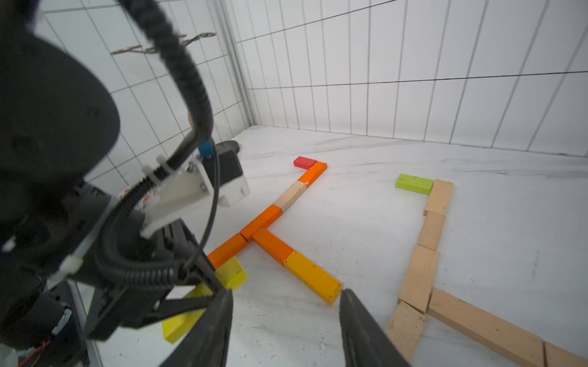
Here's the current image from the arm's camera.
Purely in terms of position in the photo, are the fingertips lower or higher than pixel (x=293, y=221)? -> lower
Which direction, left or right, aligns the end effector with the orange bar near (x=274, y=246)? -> left
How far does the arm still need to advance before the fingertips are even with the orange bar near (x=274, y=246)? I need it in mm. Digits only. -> 212
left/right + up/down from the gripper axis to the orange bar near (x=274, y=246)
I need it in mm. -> 22 left and 164 down
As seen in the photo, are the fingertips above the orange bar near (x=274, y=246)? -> no
